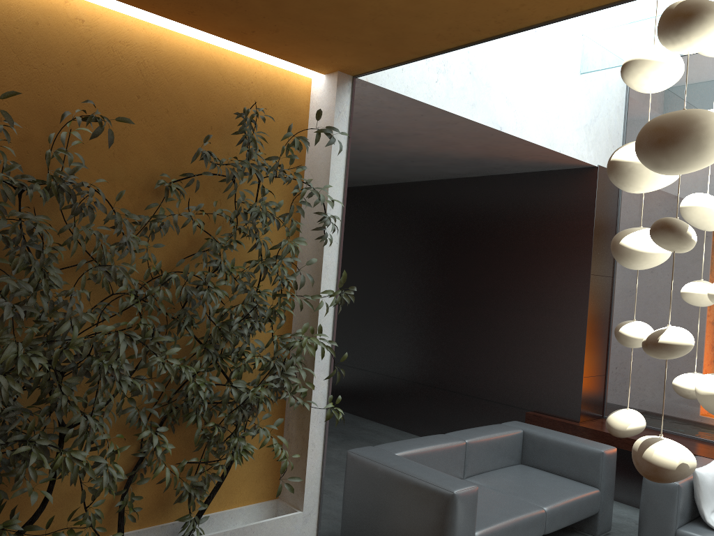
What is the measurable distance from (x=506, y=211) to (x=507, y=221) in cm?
11

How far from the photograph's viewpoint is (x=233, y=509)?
3.57m

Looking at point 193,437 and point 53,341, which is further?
point 193,437

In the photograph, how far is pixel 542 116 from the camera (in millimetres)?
5139

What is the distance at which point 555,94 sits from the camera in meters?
5.25

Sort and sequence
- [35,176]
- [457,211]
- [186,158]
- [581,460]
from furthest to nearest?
1. [457,211]
2. [581,460]
3. [186,158]
4. [35,176]

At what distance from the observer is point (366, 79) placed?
3.81 metres

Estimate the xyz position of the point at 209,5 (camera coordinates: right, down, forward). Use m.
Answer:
(-0.69, -1.22, 2.87)

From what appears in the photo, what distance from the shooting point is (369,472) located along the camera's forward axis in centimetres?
387

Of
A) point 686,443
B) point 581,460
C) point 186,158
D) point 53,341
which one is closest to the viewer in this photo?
point 53,341

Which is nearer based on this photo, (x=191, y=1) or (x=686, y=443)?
(x=191, y=1)

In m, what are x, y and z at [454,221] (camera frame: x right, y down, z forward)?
(1.11, -0.53, 7.00)

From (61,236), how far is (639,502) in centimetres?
500

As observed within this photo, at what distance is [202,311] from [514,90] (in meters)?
3.02

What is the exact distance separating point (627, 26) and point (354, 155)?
105 inches

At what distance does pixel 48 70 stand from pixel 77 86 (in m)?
0.14

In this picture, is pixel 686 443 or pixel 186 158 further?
pixel 686 443

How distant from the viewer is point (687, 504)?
3954 mm

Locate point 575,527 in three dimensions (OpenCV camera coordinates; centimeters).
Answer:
(166, 197, 469)

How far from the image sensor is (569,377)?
5.85 m

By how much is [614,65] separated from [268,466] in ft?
14.0

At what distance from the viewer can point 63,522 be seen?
2.96 metres

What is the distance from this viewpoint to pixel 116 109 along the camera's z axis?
305 centimetres
